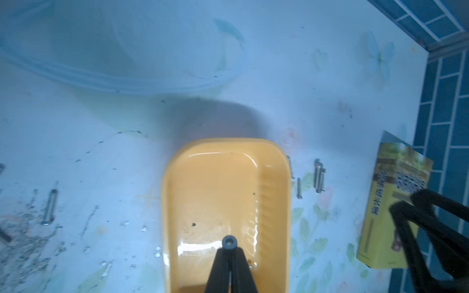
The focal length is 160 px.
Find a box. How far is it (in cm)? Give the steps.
Location: (403, 168)
Edge pixels: (379, 268), (408, 146)
Span in the image = √((408 − 379)² + (268 − 146)²) = 125 px
Actual span ≈ 26.8 cm
Depth = focal length × actual span / span in the image = 160 × 26.8 / 125 = 34.3 cm
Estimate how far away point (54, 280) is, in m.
0.19
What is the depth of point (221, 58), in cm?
24.2
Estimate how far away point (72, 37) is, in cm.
17.9
